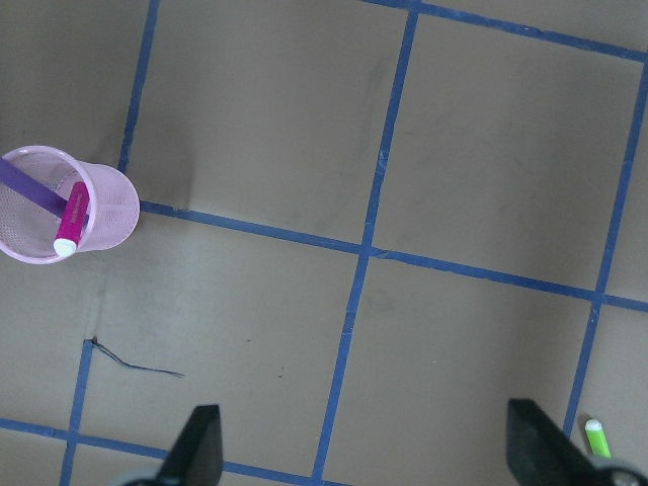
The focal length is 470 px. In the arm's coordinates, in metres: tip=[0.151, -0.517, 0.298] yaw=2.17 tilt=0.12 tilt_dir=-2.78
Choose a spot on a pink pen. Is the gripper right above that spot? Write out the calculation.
Pink pen: pixel (68, 235)
Going straight down, the gripper lands at: (333, 307)
Gap right in the image ≈ -0.193 m
Gap up in the image ≈ 0.072 m
Image right, in the arm's axes = (cos(yaw), sin(yaw)) = (cos(2.17), sin(2.17)) = (-0.564, 0.826)
Image up, in the arm's axes = (-sin(yaw), cos(yaw)) = (-0.826, -0.564)
Move = gap right * image right + gap up * image up = -0.193 * (-0.564, 0.826) + 0.072 * (-0.826, -0.564) = (0.049, -0.200) m
Target = tip + move = (0.151, -0.517) + (0.049, -0.200) = (0.200, -0.717) m
Length of the move = sqrt(0.049^2 + (-0.200)^2) = 0.206 m
Lined up (within 0.02 m)? 0.206 >= 0.02, so no
